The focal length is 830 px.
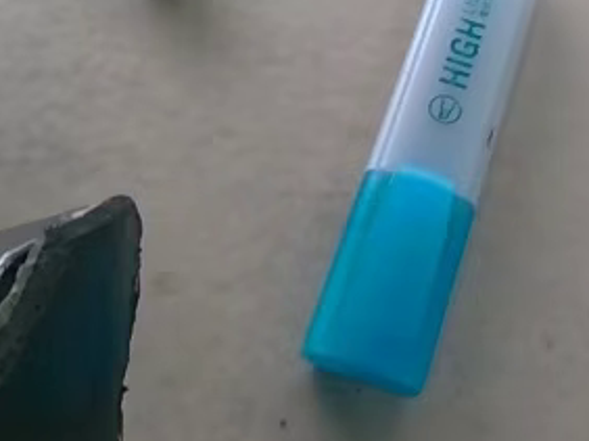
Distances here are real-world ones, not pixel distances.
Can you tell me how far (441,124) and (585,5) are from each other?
6.0 cm

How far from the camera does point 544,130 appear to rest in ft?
0.574

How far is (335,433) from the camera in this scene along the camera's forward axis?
0.145 metres

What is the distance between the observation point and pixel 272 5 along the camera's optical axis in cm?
18.6

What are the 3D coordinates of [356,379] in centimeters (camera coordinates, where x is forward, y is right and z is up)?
(14.4, 1.1, -2.7)

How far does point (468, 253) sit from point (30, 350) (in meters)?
0.107

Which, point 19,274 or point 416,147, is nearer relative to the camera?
point 19,274

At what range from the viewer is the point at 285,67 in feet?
0.588

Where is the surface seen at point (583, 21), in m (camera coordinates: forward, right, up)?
(0.189, 0.070, 0.047)

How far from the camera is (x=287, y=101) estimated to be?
175 millimetres

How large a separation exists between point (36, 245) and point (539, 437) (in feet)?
0.329

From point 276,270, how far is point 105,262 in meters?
0.071

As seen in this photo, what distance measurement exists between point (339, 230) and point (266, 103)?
0.033 meters

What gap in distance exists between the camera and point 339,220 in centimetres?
16.3

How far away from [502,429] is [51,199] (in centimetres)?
9.5

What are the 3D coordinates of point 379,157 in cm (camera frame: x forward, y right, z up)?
(16.0, 1.7, 1.2)

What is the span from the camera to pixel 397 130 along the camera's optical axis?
162 millimetres

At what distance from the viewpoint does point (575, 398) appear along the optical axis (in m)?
0.147

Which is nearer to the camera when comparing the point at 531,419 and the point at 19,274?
the point at 19,274

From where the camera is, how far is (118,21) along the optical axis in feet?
0.597
